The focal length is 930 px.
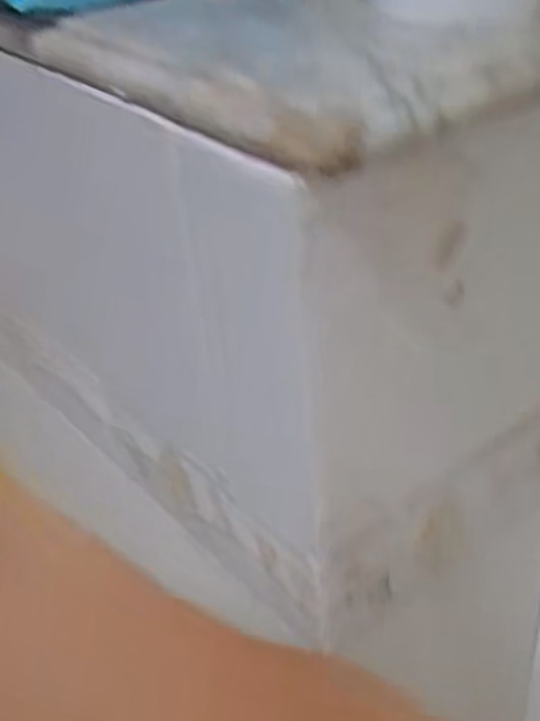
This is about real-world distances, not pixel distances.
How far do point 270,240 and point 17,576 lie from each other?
15.5 centimetres

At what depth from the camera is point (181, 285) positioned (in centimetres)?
42.1

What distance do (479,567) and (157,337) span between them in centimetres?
21.7

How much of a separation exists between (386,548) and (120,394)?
18.6cm

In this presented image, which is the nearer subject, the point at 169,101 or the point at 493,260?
the point at 169,101

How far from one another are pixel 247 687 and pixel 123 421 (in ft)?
1.021

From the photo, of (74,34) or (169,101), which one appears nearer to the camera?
(169,101)

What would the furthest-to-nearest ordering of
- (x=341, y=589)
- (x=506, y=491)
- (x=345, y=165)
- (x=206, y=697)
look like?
1. (x=506, y=491)
2. (x=341, y=589)
3. (x=345, y=165)
4. (x=206, y=697)

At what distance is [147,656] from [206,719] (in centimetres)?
2.5

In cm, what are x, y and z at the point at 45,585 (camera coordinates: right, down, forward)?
(-5.8, 5.8, 23.9)

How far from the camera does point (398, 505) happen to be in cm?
42.9

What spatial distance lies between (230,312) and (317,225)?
0.091 meters

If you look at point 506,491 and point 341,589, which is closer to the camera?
point 341,589

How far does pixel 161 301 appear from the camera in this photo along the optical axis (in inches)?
17.85

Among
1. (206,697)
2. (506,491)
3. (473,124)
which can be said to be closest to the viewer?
(206,697)

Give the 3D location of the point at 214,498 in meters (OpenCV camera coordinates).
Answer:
(-0.028, 0.071, 0.474)

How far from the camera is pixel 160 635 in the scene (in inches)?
9.66

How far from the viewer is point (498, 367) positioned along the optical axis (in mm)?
466

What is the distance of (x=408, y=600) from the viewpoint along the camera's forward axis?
1.571 ft

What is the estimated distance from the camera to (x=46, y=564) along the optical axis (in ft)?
0.779

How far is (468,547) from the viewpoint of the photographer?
0.489m

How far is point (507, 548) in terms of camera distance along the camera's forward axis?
52.3 centimetres

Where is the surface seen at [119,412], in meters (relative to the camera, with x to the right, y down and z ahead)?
(-0.089, 0.031, 0.548)
